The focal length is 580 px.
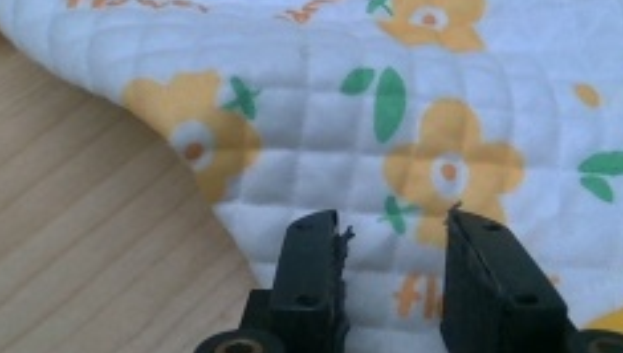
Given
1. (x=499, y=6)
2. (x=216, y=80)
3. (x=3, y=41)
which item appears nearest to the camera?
(x=216, y=80)

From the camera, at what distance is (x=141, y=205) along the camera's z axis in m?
0.13

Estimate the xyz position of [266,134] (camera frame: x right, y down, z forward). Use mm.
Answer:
(-7, -7, 95)

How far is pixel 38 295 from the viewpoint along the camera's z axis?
123mm

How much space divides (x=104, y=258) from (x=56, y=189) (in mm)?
22

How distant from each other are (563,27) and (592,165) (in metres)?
0.05

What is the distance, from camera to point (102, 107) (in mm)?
146

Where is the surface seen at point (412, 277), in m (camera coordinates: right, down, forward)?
(0.017, 0.017, 0.094)

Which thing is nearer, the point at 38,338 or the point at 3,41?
the point at 38,338

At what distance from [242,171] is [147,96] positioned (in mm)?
19

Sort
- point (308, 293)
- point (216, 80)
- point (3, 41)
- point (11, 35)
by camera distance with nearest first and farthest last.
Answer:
1. point (308, 293)
2. point (216, 80)
3. point (11, 35)
4. point (3, 41)

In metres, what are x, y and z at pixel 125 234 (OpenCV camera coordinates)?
(-0.041, 0.013, 0.129)

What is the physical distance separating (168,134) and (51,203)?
5.6 cm

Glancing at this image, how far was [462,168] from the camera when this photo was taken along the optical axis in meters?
0.10

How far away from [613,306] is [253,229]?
61 millimetres

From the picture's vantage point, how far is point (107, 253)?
0.13 m

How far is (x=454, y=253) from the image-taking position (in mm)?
89

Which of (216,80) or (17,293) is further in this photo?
(17,293)

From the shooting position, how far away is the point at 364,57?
0.324ft

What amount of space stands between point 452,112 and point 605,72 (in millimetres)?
39

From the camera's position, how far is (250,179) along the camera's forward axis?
3.79 inches

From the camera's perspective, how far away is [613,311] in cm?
9.0
